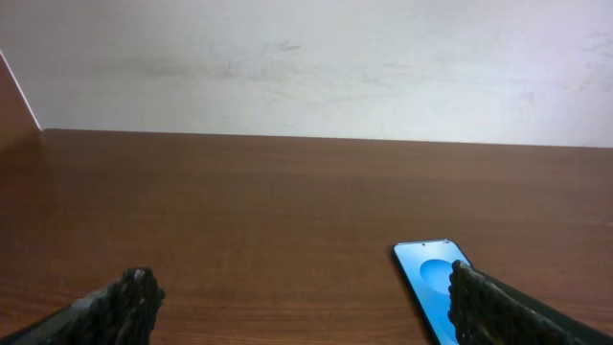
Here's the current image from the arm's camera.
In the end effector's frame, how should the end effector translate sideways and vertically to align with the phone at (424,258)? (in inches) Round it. 5 in right / 6 in down
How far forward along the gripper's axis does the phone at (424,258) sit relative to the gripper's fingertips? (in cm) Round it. 19 cm
